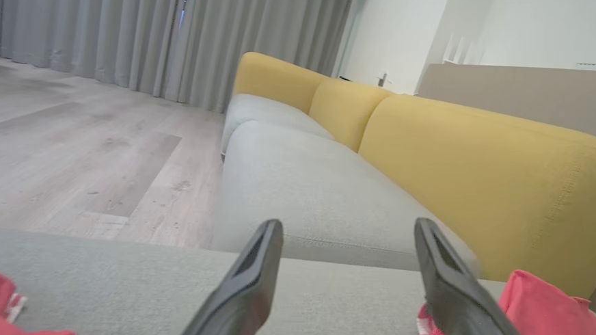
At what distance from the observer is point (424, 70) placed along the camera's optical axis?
184.9 cm

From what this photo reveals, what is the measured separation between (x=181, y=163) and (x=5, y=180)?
71.3 centimetres

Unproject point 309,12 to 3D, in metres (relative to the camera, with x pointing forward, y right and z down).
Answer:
(3.445, 0.122, -1.511)

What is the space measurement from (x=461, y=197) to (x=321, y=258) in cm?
51.8

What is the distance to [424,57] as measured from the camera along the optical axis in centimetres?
185.7

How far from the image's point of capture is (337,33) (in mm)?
3540

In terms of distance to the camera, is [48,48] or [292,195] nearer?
[292,195]

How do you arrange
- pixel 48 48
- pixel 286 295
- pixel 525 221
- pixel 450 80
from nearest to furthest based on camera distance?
pixel 286 295 < pixel 525 221 < pixel 450 80 < pixel 48 48

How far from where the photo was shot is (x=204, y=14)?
330.9 centimetres

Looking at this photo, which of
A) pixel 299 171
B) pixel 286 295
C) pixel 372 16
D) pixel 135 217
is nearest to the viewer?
pixel 286 295

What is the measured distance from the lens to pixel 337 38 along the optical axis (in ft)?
11.660

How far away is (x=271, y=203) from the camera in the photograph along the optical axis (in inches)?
25.72

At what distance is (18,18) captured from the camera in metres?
3.041

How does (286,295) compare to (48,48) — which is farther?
(48,48)

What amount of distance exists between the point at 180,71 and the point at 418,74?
2.351 meters

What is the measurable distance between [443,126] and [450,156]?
132mm

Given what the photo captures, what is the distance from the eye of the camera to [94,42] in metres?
3.250

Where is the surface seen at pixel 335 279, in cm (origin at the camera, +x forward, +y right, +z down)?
(38.9, 4.5, 13.5)

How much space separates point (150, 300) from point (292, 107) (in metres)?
2.346

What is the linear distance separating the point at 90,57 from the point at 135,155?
2071mm

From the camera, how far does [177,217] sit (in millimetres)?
1231

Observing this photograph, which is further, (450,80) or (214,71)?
(214,71)

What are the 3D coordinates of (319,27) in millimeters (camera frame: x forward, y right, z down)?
(3497, 226, -1393)
